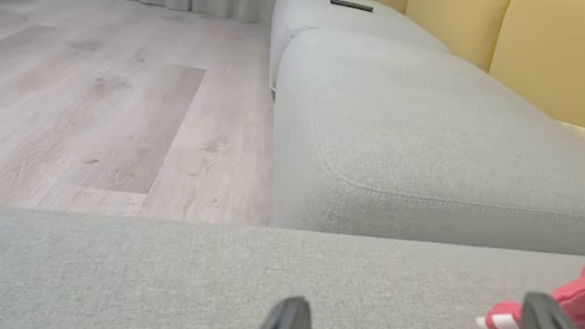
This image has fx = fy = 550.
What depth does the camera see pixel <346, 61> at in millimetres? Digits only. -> 1152
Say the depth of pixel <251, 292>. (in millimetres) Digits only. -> 339
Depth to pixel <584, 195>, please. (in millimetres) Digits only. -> 693
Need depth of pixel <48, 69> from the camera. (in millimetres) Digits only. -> 2077
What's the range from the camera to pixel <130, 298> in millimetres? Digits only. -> 325
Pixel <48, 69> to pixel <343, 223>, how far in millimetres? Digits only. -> 1700
